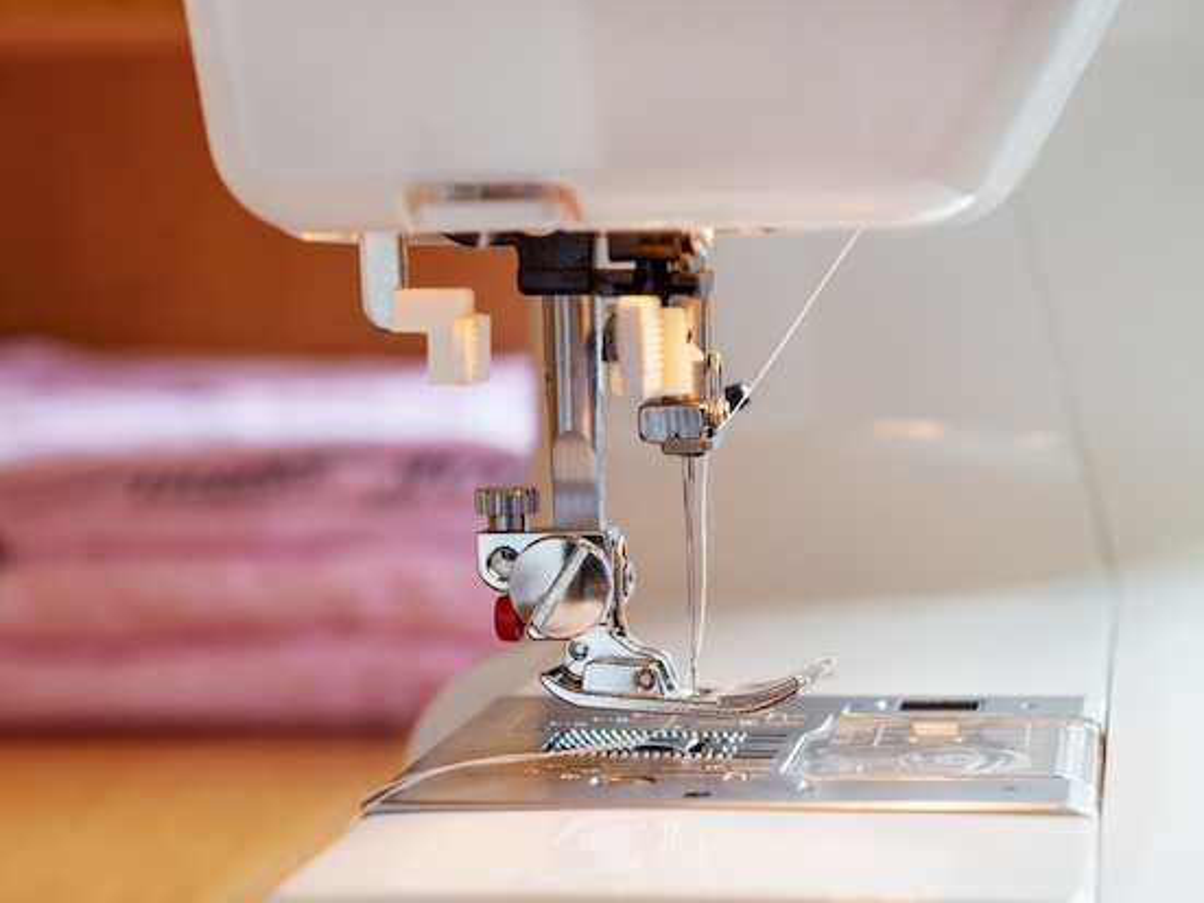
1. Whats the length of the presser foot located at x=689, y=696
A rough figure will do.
Estimated 3 cm.
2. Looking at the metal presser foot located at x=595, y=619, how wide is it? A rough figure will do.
Around 2 cm across.
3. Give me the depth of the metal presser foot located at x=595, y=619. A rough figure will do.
The depth is 39 cm.
